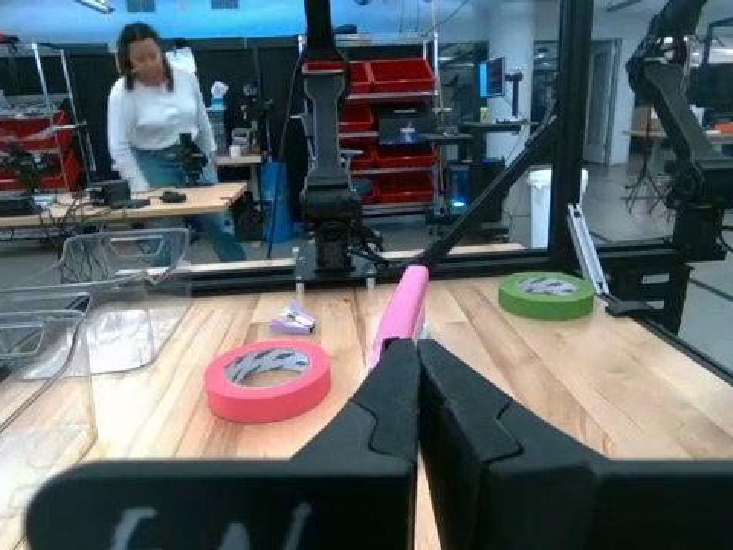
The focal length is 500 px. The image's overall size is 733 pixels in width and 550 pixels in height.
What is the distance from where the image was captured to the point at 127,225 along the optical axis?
220.7 cm

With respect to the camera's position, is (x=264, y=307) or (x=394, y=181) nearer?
(x=264, y=307)

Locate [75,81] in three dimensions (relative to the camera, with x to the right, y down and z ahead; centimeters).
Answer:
(-272.2, -180.8, 464.2)

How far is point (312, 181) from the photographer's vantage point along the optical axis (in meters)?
0.736

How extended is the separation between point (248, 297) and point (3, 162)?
2.388 m

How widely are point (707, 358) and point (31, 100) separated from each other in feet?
18.197

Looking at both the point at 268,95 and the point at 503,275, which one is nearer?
the point at 503,275

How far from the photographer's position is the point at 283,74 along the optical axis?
4.739 meters

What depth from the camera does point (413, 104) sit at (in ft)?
15.416

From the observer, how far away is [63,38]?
15.094 ft

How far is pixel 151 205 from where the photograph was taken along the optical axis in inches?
80.70

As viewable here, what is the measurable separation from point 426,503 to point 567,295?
39.4cm

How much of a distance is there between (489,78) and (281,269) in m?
3.802

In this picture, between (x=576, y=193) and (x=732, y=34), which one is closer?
(x=576, y=193)

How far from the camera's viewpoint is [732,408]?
41.4 cm

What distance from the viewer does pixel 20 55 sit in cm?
445.4

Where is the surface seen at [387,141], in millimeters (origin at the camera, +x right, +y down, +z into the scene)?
(193, -1245, 4622)
